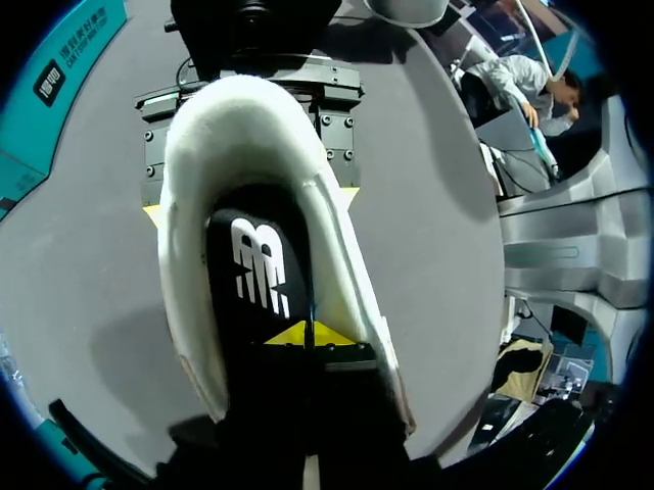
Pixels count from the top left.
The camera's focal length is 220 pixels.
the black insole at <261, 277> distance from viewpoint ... 4 inches
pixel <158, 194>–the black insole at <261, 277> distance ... 3 inches
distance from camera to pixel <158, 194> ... 3 inches
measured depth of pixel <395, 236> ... 7 inches
